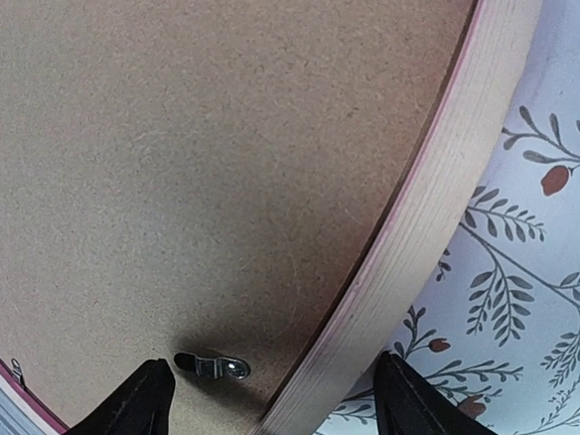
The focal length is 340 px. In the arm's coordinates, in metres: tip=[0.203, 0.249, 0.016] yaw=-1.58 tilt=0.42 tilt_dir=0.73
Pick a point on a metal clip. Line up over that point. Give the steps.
Metal clip: at (221, 366)
Spot straight below the gripper: (274, 372)
Gap right in the image ≈ -0.017 m
Gap up in the image ≈ 0.000 m
Image right, in the arm's axes = (cos(yaw), sin(yaw)) = (cos(-1.58), sin(-1.58)) = (-0.009, -1.000)
Image up, in the arm's axes = (-sin(yaw), cos(yaw)) = (1.000, -0.009)
Move = gap right * image right + gap up * image up = -0.017 * (-0.009, -1.000) + 0.000 * (1.000, -0.009) = (0.000, 0.017) m
Target = tip + move = (0.203, 0.249) + (0.000, 0.017) = (0.203, 0.266) m
Length of the move = sqrt(0.000^2 + 0.017^2) = 0.017 m
Lined up before moving (within 0.02 m)? 0.017 < 0.02, so yes
